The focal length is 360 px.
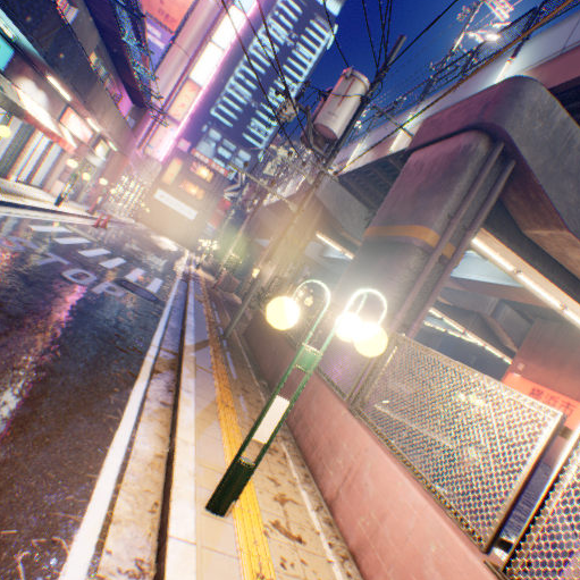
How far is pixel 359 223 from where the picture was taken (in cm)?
2286

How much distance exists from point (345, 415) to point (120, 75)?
21259mm

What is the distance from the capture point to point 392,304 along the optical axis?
9.11m

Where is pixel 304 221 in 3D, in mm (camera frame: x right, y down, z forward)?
(902, -4249, 22486)

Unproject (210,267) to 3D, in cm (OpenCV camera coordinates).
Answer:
(-822, -237, 3736)

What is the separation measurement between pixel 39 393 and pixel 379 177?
57.2ft

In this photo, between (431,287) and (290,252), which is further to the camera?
(290,252)

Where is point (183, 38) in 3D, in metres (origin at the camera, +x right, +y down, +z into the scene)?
(-7.96, -18.77, 26.57)

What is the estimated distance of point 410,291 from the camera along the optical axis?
8.85 meters

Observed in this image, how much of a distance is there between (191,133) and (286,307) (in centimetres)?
8354

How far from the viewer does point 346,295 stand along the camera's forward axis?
10661mm

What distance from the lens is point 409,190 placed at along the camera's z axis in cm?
1052

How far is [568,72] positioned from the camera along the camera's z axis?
27.3 feet

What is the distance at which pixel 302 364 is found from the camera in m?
3.23

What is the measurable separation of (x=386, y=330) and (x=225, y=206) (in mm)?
52866

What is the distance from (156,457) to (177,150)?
5367 centimetres

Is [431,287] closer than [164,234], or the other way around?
[431,287]

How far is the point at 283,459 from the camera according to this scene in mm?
5022

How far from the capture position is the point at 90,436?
142 inches

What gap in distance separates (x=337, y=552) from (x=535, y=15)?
1442 cm

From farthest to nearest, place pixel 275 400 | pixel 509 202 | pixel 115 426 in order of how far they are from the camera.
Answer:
pixel 509 202
pixel 115 426
pixel 275 400

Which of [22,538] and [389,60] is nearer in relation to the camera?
[22,538]

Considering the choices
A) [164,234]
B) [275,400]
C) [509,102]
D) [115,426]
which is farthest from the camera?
[164,234]
